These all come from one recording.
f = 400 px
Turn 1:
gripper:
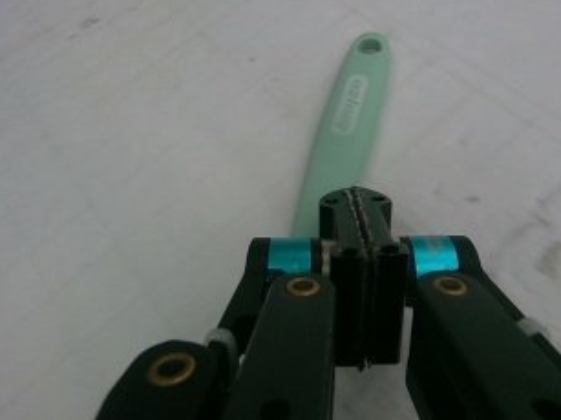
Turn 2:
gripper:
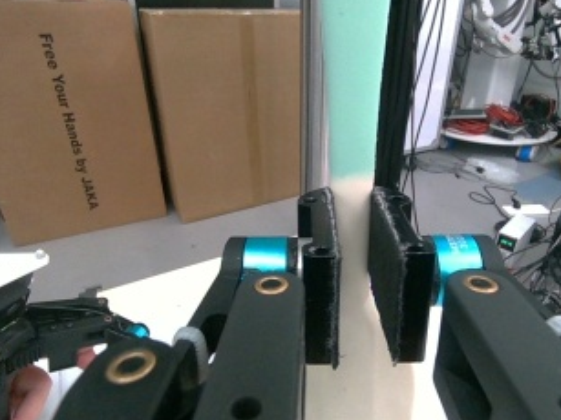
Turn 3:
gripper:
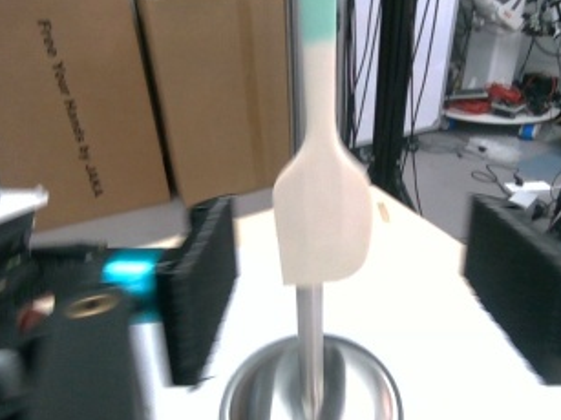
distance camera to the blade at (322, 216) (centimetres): 16
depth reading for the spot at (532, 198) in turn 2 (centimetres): 206
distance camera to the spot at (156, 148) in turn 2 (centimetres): 189
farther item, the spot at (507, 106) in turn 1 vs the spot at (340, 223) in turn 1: spot at (507, 106) in turn 1
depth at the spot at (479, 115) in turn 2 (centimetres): 266
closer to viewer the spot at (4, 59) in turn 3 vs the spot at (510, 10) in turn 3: spot at (4, 59) in turn 3
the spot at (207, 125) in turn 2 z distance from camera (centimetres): 175
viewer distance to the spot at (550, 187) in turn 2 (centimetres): 216
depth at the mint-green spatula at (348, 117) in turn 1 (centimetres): 12
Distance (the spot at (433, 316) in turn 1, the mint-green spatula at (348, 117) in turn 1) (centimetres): 8
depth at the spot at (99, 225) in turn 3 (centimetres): 185
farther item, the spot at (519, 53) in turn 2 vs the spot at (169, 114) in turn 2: spot at (519, 53) in turn 2
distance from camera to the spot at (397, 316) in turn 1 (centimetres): 8
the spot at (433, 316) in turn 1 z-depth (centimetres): 6
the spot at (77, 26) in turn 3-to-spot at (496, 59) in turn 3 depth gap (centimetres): 107
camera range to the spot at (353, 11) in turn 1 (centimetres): 15
